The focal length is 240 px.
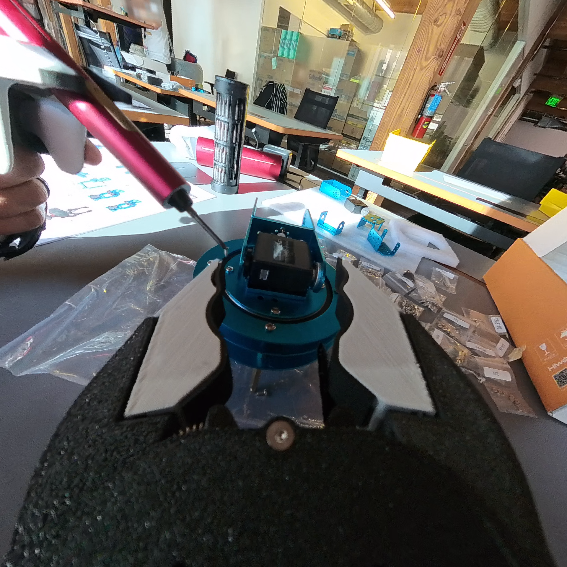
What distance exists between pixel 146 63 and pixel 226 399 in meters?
3.393

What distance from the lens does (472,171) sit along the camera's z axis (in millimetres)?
1617

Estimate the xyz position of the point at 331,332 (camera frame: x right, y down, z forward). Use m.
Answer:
(0.030, 0.031, 0.151)

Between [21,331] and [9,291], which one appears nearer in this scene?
[21,331]

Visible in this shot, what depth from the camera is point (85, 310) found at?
210mm

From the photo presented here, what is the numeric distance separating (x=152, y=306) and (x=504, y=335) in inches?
16.96

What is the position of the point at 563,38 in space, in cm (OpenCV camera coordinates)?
(503.4, -441.7, 428.5)

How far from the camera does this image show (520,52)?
158.71 inches

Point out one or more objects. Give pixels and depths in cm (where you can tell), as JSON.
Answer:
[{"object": "pink screwdriver", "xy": [128, 135], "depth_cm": 12.3}, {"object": "orange box", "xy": [530, 331], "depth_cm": 29.0}, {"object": "small parts bags", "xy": [460, 331], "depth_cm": 30.2}, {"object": "lit green sign", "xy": [553, 101]}]

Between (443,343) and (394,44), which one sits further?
(394,44)

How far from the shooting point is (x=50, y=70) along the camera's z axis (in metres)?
0.106

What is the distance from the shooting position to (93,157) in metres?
0.175

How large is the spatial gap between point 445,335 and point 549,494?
5.68 inches

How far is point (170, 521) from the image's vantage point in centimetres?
4.0

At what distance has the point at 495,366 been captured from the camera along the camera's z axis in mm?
259

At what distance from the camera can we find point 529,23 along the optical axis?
11.308ft

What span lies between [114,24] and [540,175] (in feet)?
15.334

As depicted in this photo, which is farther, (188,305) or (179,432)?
(188,305)
